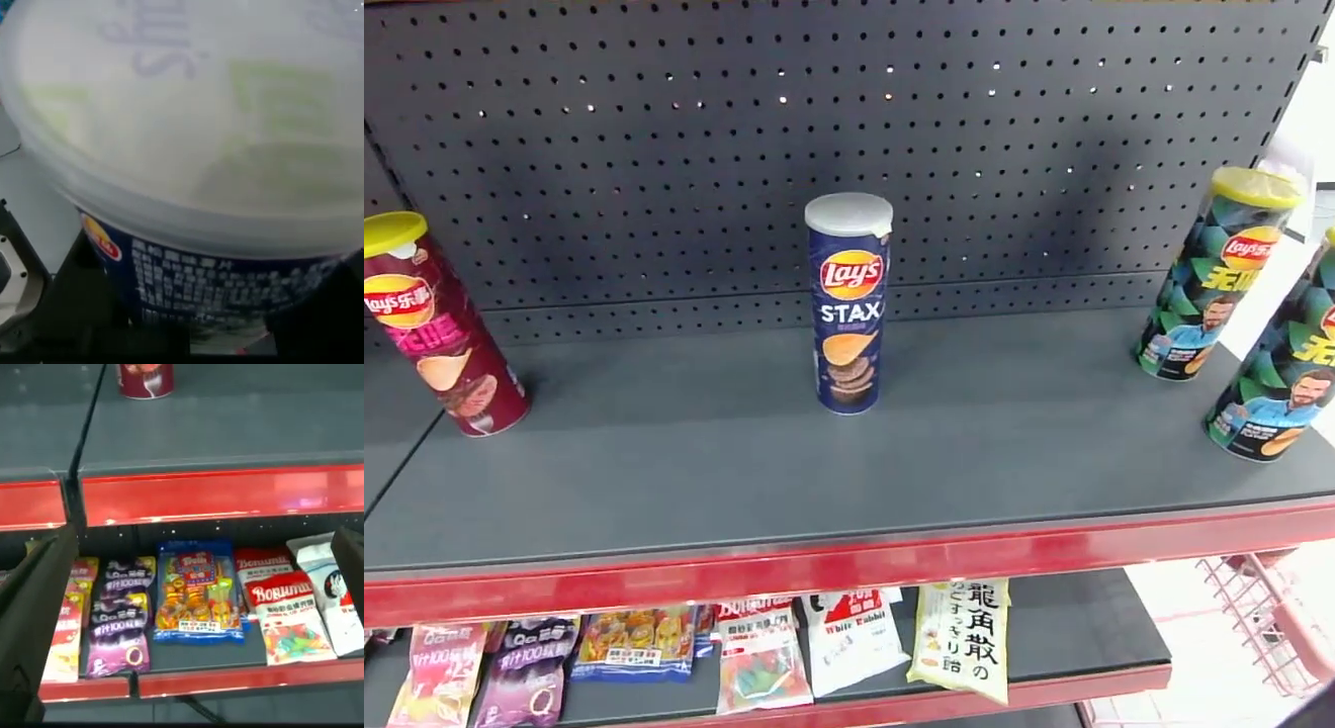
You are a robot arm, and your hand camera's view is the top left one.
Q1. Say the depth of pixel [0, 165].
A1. 1.437 meters.

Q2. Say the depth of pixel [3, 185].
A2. 1.388 meters.

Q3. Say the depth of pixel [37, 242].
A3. 1.252 meters.

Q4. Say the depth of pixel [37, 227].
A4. 1.279 meters.

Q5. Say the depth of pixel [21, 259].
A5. 0.410 meters.

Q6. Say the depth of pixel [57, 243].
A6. 1.243 meters.

